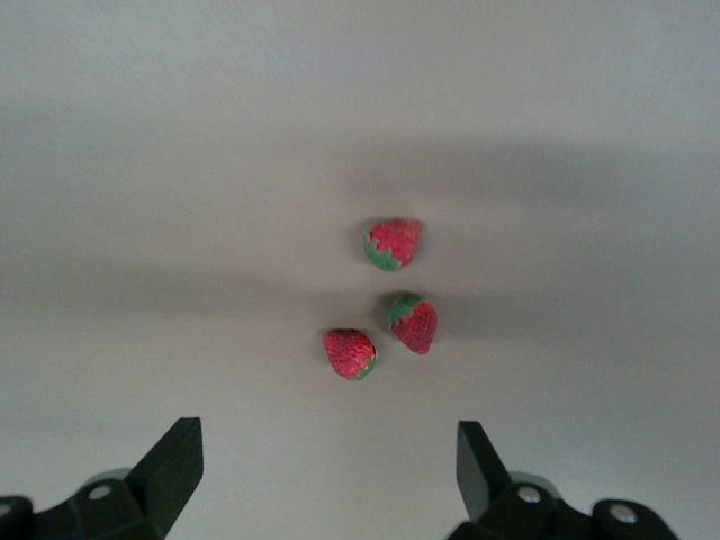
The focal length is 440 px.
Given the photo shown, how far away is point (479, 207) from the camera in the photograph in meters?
0.267

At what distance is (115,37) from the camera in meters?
0.229

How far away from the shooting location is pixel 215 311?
29.5 centimetres

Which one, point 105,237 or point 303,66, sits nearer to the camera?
point 303,66

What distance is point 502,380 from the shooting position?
12.56 inches

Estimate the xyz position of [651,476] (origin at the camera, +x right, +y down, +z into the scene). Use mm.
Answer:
(237, 168, 354)

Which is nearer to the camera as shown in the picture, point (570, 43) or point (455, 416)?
point (570, 43)

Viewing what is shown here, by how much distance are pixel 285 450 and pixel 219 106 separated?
0.842 feet

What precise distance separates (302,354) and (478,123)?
191mm

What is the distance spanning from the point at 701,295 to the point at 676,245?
4.5 cm

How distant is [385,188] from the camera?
0.262m

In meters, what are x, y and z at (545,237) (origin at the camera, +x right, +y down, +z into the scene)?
(0.115, -0.021, 0.275)

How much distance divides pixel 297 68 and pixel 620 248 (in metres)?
0.226

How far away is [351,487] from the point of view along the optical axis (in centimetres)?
36.0

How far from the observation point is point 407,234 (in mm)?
254

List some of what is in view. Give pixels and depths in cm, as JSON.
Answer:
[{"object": "strawberries", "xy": [414, 323], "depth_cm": 27.1}]

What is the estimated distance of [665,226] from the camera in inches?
10.70

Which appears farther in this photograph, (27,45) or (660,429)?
(660,429)
